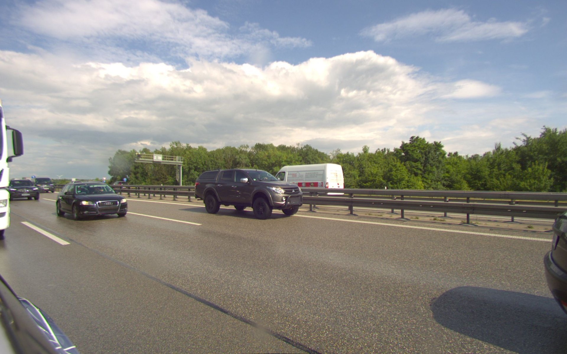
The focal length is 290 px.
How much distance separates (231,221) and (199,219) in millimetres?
1462

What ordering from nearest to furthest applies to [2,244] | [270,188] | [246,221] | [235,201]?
[2,244] < [246,221] < [270,188] < [235,201]

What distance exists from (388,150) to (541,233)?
60.1 meters

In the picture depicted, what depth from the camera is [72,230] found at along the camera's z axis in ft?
30.7

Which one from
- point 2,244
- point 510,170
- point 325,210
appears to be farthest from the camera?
point 510,170

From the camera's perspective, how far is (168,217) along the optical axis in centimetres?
1143

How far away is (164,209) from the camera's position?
48.1 feet

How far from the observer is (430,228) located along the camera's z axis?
8261 millimetres

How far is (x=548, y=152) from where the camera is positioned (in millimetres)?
43054

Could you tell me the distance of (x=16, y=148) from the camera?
25.4ft

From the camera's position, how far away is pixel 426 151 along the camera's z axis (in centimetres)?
5579

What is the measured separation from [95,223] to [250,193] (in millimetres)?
5584

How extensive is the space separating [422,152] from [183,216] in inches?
2168

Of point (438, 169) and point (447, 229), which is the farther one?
point (438, 169)

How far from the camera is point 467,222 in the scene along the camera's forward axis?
31.8ft

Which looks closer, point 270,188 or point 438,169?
point 270,188

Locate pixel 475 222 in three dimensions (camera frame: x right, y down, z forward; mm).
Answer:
(6367, 1478, 9545)

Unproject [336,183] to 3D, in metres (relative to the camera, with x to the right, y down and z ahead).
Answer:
(3.21, 0.39, 16.61)

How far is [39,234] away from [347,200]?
1002 cm

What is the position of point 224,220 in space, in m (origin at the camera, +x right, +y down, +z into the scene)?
(-1.92, 1.51, 10.33)

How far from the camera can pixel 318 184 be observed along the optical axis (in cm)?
1738

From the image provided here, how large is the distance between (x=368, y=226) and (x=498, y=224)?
4.48 meters

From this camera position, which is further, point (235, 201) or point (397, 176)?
point (397, 176)
